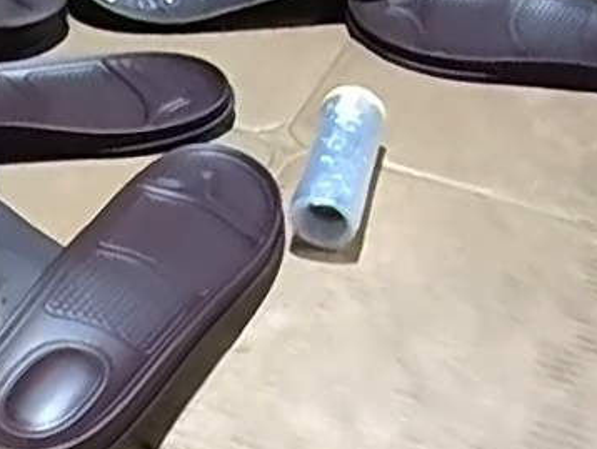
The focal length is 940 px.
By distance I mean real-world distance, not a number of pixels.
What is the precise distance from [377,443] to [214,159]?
219 millimetres

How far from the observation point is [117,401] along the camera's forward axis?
43.0cm

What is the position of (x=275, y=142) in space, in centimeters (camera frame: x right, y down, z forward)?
(-1.5, -5.4, 62.9)

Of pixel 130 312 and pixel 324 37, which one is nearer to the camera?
pixel 130 312

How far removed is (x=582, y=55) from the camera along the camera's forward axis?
65.4 centimetres

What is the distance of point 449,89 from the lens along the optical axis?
657mm

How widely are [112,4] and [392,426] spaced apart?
416mm

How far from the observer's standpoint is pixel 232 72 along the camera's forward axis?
2.264 ft

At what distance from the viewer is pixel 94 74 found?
666 mm

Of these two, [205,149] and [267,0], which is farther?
[267,0]

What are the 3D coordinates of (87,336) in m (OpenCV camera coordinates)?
(-0.101, 0.054, 0.457)

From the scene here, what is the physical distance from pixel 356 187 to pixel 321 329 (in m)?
0.088

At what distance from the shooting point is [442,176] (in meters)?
0.586

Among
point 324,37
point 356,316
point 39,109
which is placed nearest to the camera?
point 356,316

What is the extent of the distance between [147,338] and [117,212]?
104mm

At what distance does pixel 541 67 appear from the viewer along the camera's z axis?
2.137 feet

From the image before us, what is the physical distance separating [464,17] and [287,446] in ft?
1.247

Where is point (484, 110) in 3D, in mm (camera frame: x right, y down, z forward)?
(126, -77, 635)

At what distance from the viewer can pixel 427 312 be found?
0.509m

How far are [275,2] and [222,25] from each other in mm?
46

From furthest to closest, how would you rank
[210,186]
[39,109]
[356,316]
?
[39,109], [210,186], [356,316]

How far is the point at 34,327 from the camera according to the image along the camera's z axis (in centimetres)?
45.6

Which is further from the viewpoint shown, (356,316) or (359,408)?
(356,316)
